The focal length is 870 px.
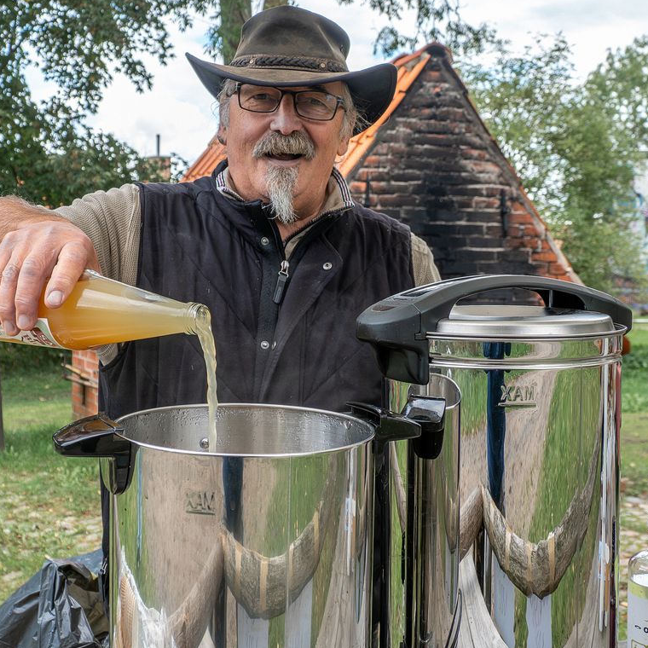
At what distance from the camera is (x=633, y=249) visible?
15937mm

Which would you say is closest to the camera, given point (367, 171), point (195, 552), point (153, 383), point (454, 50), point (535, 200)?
point (195, 552)

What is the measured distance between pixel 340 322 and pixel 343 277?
0.42ft

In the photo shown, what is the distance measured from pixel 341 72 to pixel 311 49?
0.09 meters

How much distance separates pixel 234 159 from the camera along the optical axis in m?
2.09

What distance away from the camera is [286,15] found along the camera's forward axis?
2131mm

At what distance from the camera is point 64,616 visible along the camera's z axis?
1.90 metres

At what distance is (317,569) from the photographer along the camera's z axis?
77 centimetres

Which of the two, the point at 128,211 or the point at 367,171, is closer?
the point at 128,211

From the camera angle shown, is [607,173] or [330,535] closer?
[330,535]

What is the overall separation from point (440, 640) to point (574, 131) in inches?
542

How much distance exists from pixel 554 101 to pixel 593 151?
3.29ft

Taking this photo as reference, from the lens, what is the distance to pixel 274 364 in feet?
6.47

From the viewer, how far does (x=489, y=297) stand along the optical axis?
5876mm

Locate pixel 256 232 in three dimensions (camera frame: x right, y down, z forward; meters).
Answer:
(-0.16, -0.21, 2.07)

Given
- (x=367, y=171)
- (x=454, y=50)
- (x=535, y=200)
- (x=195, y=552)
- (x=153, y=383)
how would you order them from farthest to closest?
(x=535, y=200) → (x=454, y=50) → (x=367, y=171) → (x=153, y=383) → (x=195, y=552)

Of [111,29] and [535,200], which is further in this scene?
[535,200]

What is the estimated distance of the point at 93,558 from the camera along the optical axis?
216 centimetres

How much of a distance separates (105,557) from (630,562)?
1070 millimetres

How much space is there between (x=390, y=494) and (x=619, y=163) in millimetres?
14536

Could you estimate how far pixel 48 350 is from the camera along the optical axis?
43.5 ft

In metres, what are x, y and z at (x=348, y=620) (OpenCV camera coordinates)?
(0.02, 0.28, 0.82)

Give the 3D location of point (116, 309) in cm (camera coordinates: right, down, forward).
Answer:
(-29, -2, 126)
